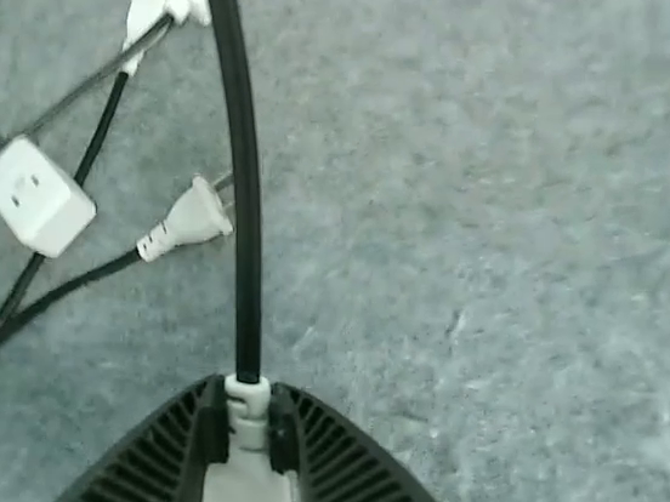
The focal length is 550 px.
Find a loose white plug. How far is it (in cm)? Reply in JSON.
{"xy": [188, 218], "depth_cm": 21.7}
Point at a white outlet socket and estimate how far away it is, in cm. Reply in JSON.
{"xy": [37, 194], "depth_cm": 22.6}
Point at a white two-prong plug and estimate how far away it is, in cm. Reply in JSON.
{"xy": [247, 491], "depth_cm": 12.5}
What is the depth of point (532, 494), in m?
0.164
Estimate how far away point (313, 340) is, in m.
0.198
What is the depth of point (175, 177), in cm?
23.7
